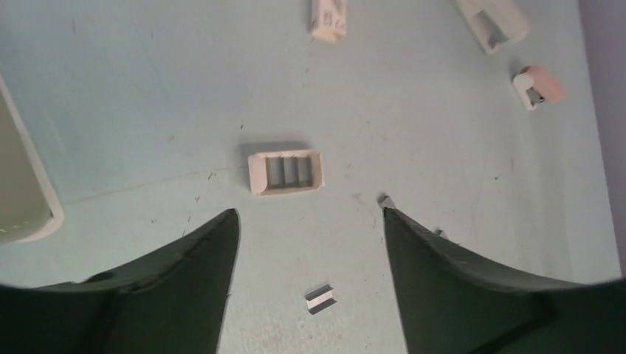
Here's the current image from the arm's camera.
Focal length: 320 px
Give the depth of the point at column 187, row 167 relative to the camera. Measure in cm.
23 centimetres
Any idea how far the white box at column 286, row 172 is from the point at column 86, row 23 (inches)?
7 inches
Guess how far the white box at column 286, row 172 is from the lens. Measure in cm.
27 centimetres
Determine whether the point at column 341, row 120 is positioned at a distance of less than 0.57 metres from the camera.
Yes
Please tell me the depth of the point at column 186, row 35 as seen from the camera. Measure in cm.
24 centimetres
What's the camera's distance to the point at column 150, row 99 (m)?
0.22 metres
